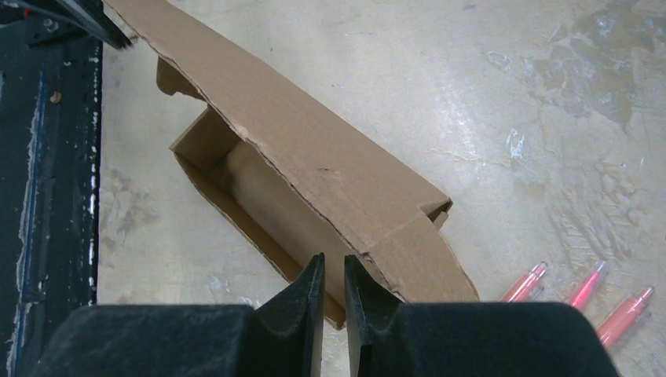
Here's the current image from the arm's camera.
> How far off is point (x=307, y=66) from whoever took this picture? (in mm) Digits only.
313
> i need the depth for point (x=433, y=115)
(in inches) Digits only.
10.9
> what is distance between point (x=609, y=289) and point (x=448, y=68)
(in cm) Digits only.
20.0
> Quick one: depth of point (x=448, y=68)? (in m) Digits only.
0.288
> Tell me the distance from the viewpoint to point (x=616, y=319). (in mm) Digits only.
205
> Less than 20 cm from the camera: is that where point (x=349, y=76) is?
no
